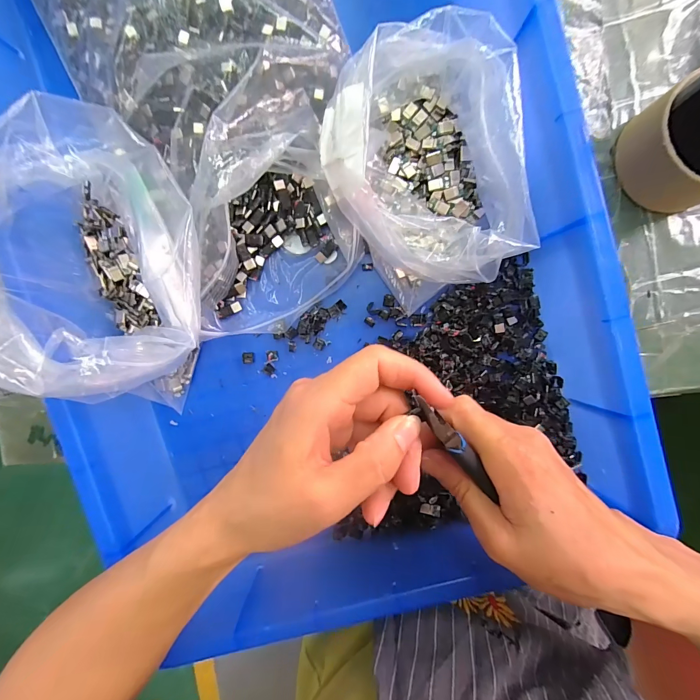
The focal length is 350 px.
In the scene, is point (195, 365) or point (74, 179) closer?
point (74, 179)

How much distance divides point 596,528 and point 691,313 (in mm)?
226

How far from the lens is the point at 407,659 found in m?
0.213

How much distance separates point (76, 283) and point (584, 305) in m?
0.357

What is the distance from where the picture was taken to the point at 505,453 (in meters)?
0.166

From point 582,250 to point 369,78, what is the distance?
164mm

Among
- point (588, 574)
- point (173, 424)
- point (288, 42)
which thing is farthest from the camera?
point (173, 424)

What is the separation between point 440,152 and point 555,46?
8.2 cm

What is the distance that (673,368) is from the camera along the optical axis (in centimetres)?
28.5

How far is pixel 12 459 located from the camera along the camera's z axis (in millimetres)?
311

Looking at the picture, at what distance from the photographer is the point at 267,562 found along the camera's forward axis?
0.974ft

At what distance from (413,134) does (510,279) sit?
13.3cm

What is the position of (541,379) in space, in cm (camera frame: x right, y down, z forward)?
(15.3, 2.3, 27.7)

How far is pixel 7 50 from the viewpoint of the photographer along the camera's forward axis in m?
0.256

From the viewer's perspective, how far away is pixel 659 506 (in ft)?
0.706

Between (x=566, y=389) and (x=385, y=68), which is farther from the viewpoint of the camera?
(x=566, y=389)

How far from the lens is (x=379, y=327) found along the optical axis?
28.1 centimetres

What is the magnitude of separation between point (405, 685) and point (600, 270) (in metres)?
0.266

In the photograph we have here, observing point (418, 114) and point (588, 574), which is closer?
point (588, 574)

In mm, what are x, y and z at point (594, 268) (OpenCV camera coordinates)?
(148, -49, 209)

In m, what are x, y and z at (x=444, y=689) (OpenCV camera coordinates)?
(0.052, 0.189, 0.192)

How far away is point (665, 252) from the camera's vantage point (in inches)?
10.91

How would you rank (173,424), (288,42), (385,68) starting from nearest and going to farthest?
(385,68) < (288,42) < (173,424)
